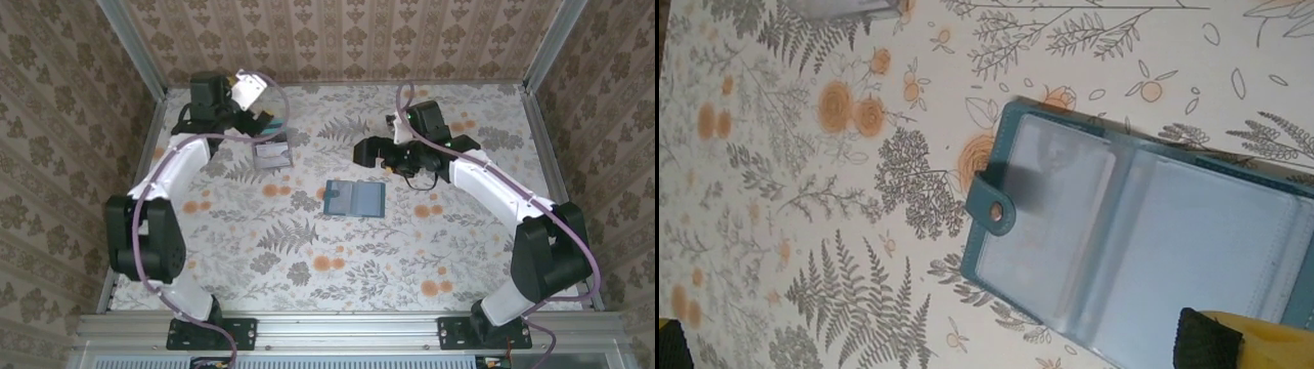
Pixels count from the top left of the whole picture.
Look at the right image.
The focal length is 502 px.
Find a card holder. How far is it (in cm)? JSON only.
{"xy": [1153, 265], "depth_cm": 21.7}
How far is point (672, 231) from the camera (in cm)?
56.8
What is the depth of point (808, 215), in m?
0.398
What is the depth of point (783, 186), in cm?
42.2
